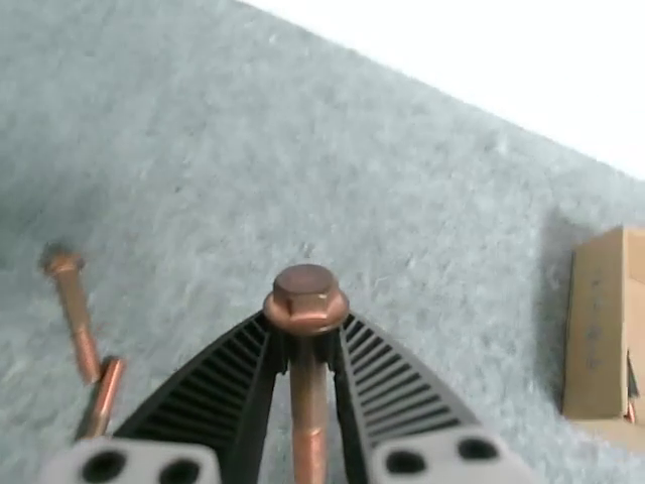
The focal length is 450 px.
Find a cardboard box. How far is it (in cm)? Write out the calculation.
Pixel: (605, 334)
Edges: (603, 233), (603, 437)
Span in the image = 437 - 233 = 204 px
Actual span ≈ 15.9 cm
Distance = focal length × actual span / span in the image = 450 × 15.9 / 204 = 35.1 cm
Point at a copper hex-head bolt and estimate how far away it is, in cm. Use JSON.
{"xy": [304, 298], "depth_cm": 11.1}
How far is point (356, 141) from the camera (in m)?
0.380
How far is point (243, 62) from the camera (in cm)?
37.4
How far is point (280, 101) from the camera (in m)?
0.371
